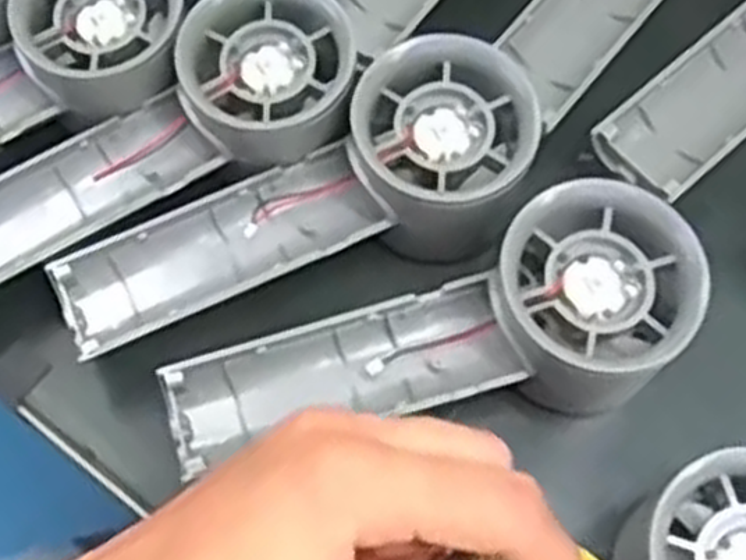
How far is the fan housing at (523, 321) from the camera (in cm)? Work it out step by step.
Endpoints: (182, 477), (696, 236)
True size: about 16.4 cm
Apparent size = sqrt((696 - 182)^2 + (477 - 236)^2) = 568 px
Focal length: about 1100 px
Depth = focal length * true size / apparent size = 1100 * 16.4 / 568 = 31.8 cm
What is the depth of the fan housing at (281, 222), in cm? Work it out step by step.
Endpoints: (80, 356), (523, 70)
True size: about 16.4 cm
Apparent size = sqrt((523 - 80)^2 + (356 - 70)^2) = 527 px
Depth = focal length * true size / apparent size = 1100 * 16.4 / 527 = 34.2 cm
